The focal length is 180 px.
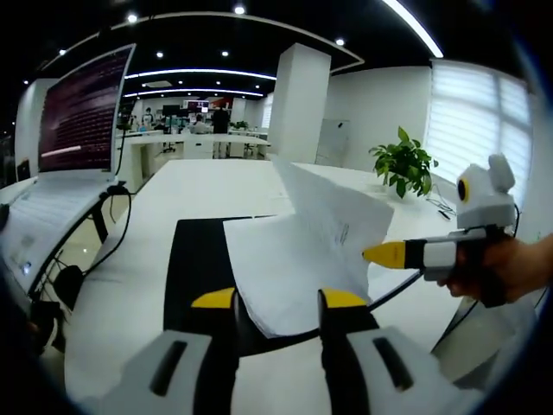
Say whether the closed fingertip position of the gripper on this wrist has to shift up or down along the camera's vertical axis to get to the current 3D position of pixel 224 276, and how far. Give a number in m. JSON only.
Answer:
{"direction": "down", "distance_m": 0.049}

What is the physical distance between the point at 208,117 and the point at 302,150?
3.26 m

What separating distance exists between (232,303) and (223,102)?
7405mm

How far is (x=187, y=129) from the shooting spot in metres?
2.86

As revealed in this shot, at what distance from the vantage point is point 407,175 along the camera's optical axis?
0.73 m

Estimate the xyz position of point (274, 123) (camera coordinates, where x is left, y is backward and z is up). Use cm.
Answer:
(7.3, -291.6, 145.6)

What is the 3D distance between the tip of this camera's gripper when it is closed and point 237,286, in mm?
156

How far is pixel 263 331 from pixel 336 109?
13.243 feet

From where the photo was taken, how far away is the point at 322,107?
2.77 m

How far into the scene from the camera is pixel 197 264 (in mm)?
271

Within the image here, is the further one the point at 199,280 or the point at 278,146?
the point at 278,146

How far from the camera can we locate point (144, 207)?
0.40 meters

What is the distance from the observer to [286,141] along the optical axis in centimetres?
281.1

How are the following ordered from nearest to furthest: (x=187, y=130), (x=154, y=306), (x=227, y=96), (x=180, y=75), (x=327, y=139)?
(x=154, y=306), (x=187, y=130), (x=327, y=139), (x=180, y=75), (x=227, y=96)

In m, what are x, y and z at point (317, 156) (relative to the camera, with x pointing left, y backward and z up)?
(-0.864, -3.860, 1.115)

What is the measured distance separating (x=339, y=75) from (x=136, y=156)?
422.6cm

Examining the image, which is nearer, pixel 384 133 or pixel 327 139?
pixel 384 133

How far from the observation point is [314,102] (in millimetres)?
2665

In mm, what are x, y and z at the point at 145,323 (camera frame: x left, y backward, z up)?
(169, -148, -148)

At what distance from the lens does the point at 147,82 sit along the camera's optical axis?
3516 millimetres

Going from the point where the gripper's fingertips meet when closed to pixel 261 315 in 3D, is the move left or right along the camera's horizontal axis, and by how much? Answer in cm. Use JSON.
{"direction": "left", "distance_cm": 2.6}

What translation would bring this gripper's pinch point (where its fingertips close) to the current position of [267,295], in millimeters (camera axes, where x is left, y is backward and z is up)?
(19, -122, -67)

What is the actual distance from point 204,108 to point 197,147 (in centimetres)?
313.2

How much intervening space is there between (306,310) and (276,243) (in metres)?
0.16

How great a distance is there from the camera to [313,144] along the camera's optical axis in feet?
10.04

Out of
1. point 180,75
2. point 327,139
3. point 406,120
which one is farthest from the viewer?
point 180,75

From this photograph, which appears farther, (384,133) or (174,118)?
(174,118)
